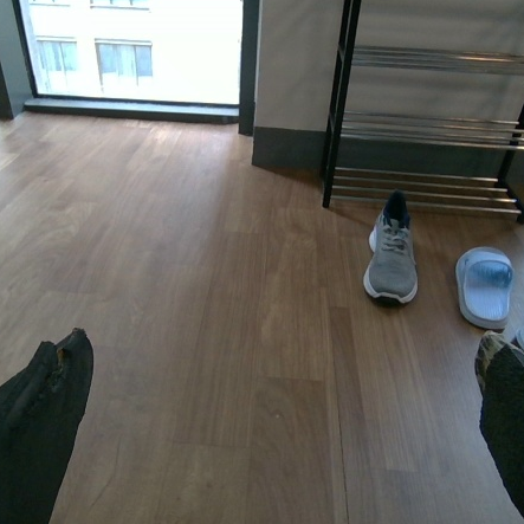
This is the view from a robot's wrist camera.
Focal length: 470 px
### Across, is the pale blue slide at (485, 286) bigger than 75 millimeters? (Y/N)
Y

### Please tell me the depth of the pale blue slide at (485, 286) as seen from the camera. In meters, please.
0.860

